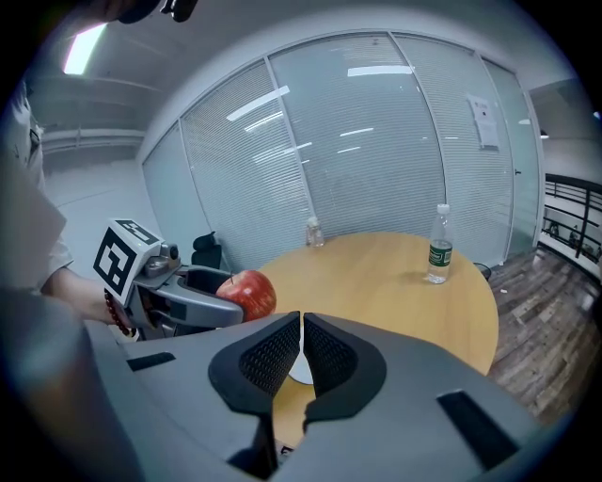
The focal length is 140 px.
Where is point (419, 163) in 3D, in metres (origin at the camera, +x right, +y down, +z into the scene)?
(0.816, -0.537, 0.749)

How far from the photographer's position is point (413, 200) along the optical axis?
84.6 cm

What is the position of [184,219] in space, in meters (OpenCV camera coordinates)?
(-1.330, -0.235, 1.336)

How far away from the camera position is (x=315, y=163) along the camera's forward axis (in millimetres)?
907

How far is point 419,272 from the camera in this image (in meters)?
0.387

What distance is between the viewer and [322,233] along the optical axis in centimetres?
86.0

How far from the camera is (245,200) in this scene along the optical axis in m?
1.099

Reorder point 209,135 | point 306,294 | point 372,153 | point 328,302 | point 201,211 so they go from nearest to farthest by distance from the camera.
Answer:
point 328,302
point 306,294
point 372,153
point 209,135
point 201,211

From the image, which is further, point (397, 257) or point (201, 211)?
point (201, 211)

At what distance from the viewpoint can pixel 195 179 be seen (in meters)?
1.139

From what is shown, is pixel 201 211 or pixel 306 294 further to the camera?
pixel 201 211

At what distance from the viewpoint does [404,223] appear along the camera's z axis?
35.80 inches

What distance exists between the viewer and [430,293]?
300mm

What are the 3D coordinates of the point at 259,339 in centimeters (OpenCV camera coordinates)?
(-2.2, 5.1, 6.4)

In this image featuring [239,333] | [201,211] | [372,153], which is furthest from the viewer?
[201,211]

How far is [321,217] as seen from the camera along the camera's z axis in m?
1.029

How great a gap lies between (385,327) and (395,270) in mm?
241

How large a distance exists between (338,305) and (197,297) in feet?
1.195

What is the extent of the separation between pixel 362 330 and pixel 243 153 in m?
1.267

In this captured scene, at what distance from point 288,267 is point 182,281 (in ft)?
1.923

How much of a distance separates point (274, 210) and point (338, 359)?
1.087 m

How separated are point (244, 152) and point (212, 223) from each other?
0.742m

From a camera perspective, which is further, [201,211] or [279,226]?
[201,211]
